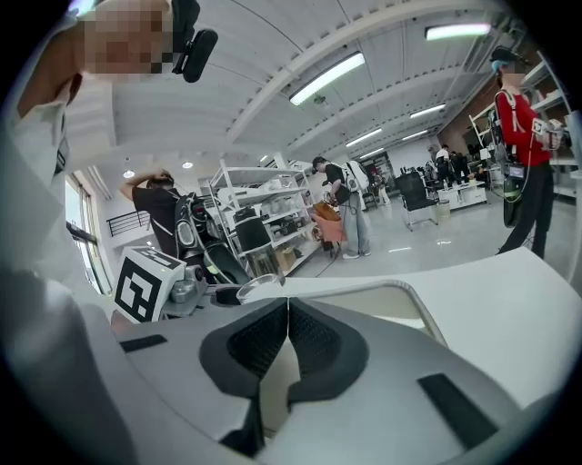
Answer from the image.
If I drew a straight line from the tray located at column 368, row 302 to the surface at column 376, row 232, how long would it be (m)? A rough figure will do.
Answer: 3.0m
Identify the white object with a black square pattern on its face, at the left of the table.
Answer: It is a cube-shaped block with a black and white visual marker on it.
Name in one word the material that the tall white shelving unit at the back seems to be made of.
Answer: Metal
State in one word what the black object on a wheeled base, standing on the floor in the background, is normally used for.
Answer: Sitting
